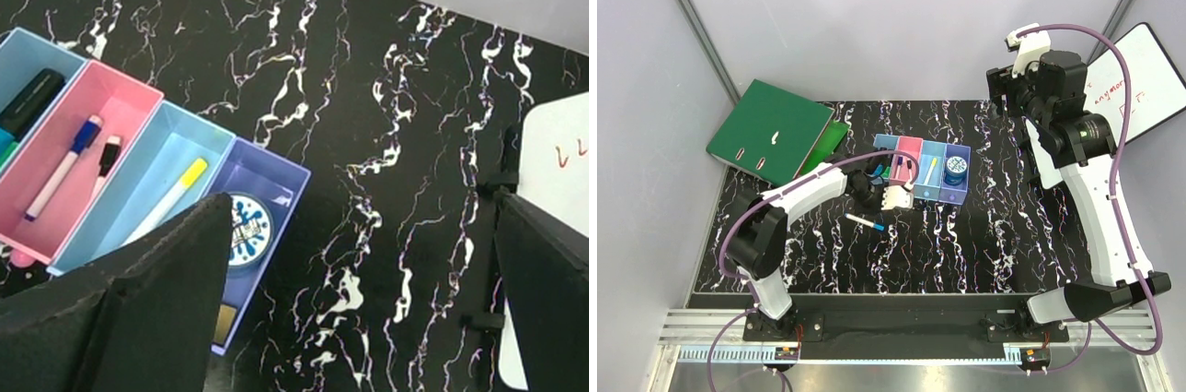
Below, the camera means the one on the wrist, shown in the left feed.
Prompt: How long is a straight line from the fingertips to the tin at (x=244, y=231)?
Response: 34.6cm.

